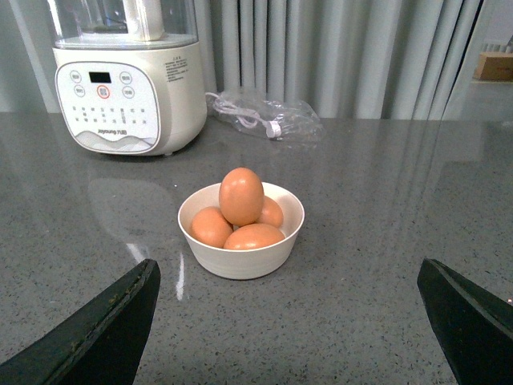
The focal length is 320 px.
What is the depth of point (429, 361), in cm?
22.5
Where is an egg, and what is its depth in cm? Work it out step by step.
Location: (241, 190)
Opposite edges: (241, 168), (241, 226)
Size in the image = 226 − 168 = 58 px
Physical size ≈ 5.4 cm
Distance = focal length × physical size / size in the image = 320 × 5.4 / 58 = 29.8 cm
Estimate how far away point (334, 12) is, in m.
0.615
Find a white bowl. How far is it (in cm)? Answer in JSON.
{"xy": [228, 264], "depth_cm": 27.0}
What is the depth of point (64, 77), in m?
0.439
